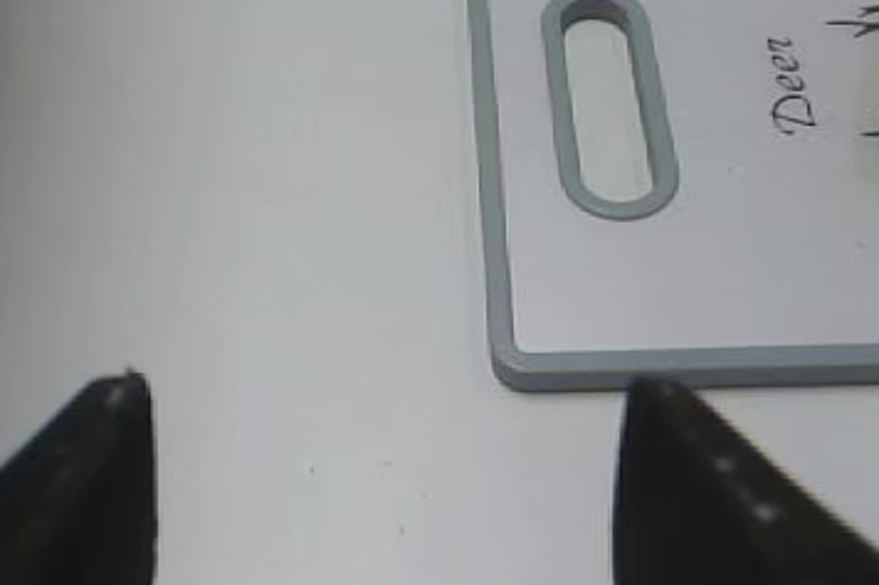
side-to-side offset of the board located at 699,307 from fingertips
I need it in centimeters. Round it. Say it as you would aloud.
Answer: right ten centimetres
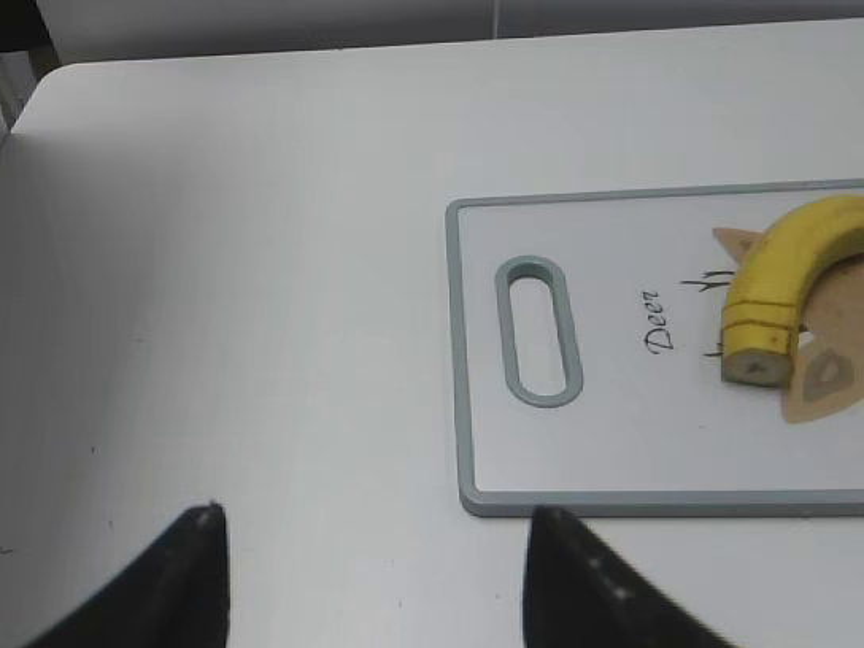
side-to-side offset of the cutting board located at 483,399 from fingertips
I need it in centimeters. Round it. Say it as you would aloud.
Answer: right six centimetres
